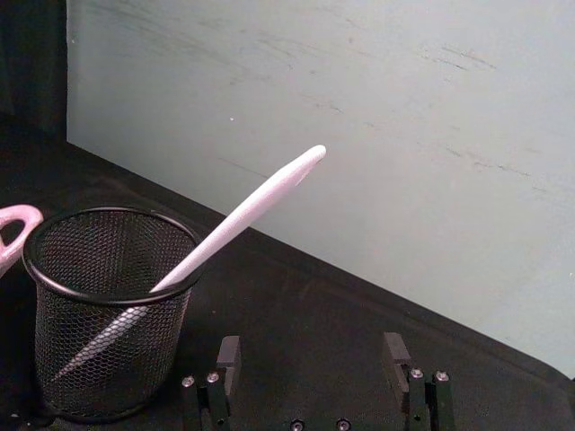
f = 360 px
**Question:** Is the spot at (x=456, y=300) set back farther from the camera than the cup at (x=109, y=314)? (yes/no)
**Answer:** Yes.

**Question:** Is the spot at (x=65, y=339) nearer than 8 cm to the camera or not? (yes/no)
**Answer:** No.

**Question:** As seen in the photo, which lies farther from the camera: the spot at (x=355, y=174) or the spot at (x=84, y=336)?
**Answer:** spot at (x=355, y=174)

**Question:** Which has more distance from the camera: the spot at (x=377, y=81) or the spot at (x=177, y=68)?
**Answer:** spot at (x=177, y=68)

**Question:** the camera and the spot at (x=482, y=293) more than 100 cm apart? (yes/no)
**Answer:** No.

